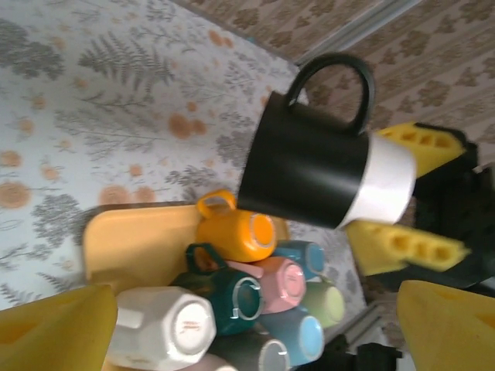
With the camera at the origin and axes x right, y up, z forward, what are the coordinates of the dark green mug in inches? (-0.7, -4.5, 12.9)
